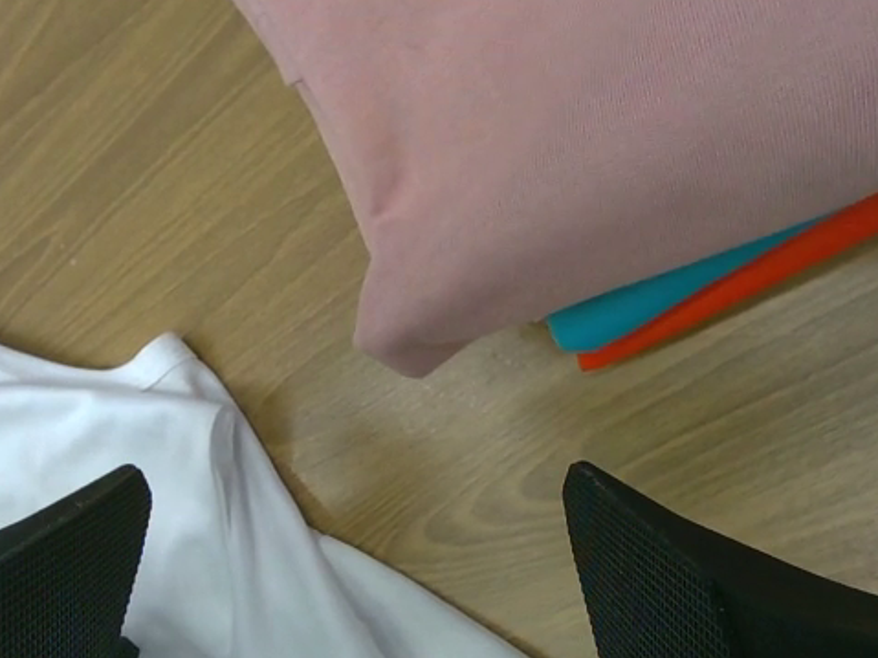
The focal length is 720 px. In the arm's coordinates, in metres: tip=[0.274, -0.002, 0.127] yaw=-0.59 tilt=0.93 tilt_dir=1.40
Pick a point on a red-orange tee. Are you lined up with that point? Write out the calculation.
Red-orange tee: pixel (789, 252)
Going straight down, the gripper lands at: (520, 429)
Gap right in the picture ~ 0.081 m
Gap up in the picture ~ 0.052 m
Picture right, in the arm's axes = (cos(yaw), sin(yaw)) = (cos(-0.59), sin(-0.59)) = (0.831, -0.556)
Picture up, in the arm's axes = (-sin(yaw), cos(yaw)) = (0.556, 0.831)
Move = gap right * picture right + gap up * picture up = 0.081 * (0.831, -0.556) + 0.052 * (0.556, 0.831) = (0.096, -0.002) m
Goal = tip + move = (0.274, -0.002) + (0.096, -0.002) = (0.370, -0.004) m
Distance to move = sqrt(0.096**2 + (-0.002)**2) = 0.096 m
Lined up (within 0.02 m)? 0.096 >= 0.02, so no
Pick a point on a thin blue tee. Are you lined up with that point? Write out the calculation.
Thin blue tee: pixel (618, 314)
Going straight down, the gripper lands at: (520, 429)
Gap right in the picture ~ 0.040 m
Gap up in the picture ~ 0.037 m
Picture right, in the arm's axes = (cos(yaw), sin(yaw)) = (cos(-0.59), sin(-0.59)) = (0.831, -0.556)
Picture up, in the arm's axes = (-sin(yaw), cos(yaw)) = (0.556, 0.831)
Move = gap right * picture right + gap up * picture up = 0.040 * (0.831, -0.556) + 0.037 * (0.556, 0.831) = (0.054, 0.009) m
Goal = tip + move = (0.274, -0.002) + (0.054, 0.009) = (0.328, 0.007) m
Distance to move = sqrt(0.054**2 + 0.009**2) = 0.055 m
Lined up (within 0.02 m)? 0.055 >= 0.02, so no
